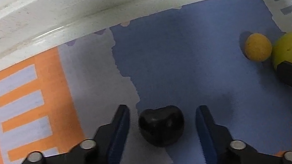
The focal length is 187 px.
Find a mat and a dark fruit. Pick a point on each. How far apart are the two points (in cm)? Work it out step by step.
Mat: at (195, 54), depth ≈ 16.4 cm
Dark fruit: at (161, 125), depth ≈ 11.0 cm
Gap across the image ≈ 5.5 cm
Depth gap = 16.4 − 11.0 = 5.4 cm
Distance = √(gap across the image² + depth gap²) = √(5.5² + 5.4²) = 7.7 cm
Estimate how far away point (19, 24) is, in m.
0.132
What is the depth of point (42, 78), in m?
0.135
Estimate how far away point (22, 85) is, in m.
0.129
